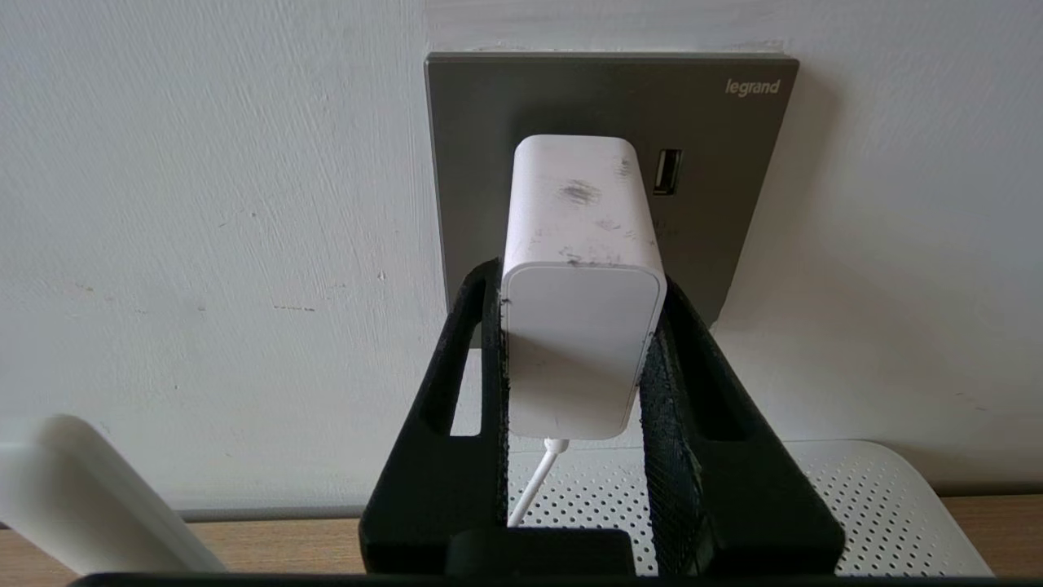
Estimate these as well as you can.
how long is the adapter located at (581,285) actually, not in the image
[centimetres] Around 7.0 cm long.
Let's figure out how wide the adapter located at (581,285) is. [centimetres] I'd estimate 2.9 cm.
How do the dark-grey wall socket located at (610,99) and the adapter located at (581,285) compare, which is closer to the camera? The adapter is the nearer one.
